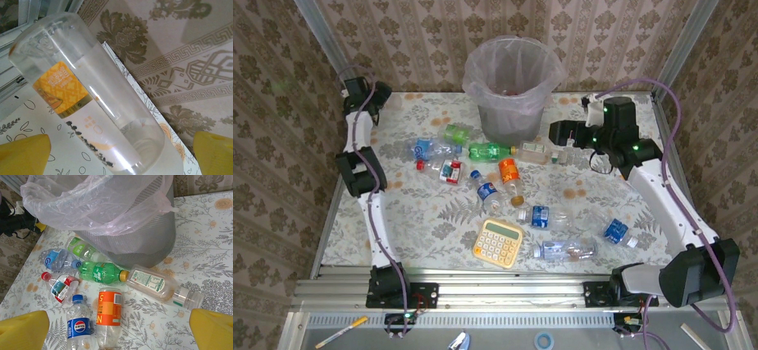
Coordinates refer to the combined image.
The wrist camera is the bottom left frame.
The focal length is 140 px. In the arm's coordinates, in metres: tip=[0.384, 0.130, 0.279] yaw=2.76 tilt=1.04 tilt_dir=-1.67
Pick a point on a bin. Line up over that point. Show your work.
Bin: at (145, 244)
Where the gripper would land: (172, 337)
Error right in the image ≈ -0.003 m
Error up in the image ≈ 0.158 m
Image right, in the arm's axes = (cos(yaw), sin(yaw)) = (cos(2.76), sin(2.76)) = (-0.928, 0.372)
Image up, in the arm's axes = (-sin(yaw), cos(yaw)) = (-0.372, -0.928)
Move = error right × image right + error up × image up = -0.003 × (-0.928, 0.372) + 0.158 × (-0.372, -0.928) = (-0.056, -0.148) m
New position = tip + move = (0.384, 0.130) + (-0.056, -0.148) = (0.328, -0.018) m
Distance to move = √((-0.056)² + (-0.148)²) = 0.158 m
Lined up before the move (within 0.02 m)? 0.158 ≥ 0.02, so no
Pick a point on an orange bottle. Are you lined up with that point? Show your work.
Orange bottle: at (109, 315)
Where the gripper would land: (172, 337)
Error right in the image ≈ -0.120 m
Error up in the image ≈ 0.047 m
Image right, in the arm's axes = (cos(yaw), sin(yaw)) = (cos(2.76), sin(2.76)) = (-0.928, 0.372)
Image up, in the arm's axes = (-sin(yaw), cos(yaw)) = (-0.372, -0.928)
Move = error right × image right + error up × image up = -0.120 × (-0.928, 0.372) + 0.047 × (-0.372, -0.928) = (0.094, -0.088) m
New position = tip + move = (0.384, 0.130) + (0.094, -0.088) = (0.478, 0.042) m
Distance to move = √(0.094² + (-0.088)²) = 0.129 m
Lined up (within 0.02 m)? 0.129 ≥ 0.02, so no
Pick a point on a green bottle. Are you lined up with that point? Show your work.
Green bottle: at (100, 272)
Where the gripper would land: (172, 337)
Error right in the image ≈ -0.146 m
Error up in the image ≈ 0.156 m
Image right, in the arm's axes = (cos(yaw), sin(yaw)) = (cos(2.76), sin(2.76)) = (-0.928, 0.372)
Image up, in the arm's axes = (-sin(yaw), cos(yaw)) = (-0.372, -0.928)
Move = error right × image right + error up × image up = -0.146 × (-0.928, 0.372) + 0.156 × (-0.372, -0.928) = (0.077, -0.199) m
New position = tip + move = (0.384, 0.130) + (0.077, -0.199) = (0.461, -0.069) m
Distance to move = √(0.077² + (-0.199)²) = 0.213 m
Lined up (within 0.02 m)? 0.213 ≥ 0.02, so no
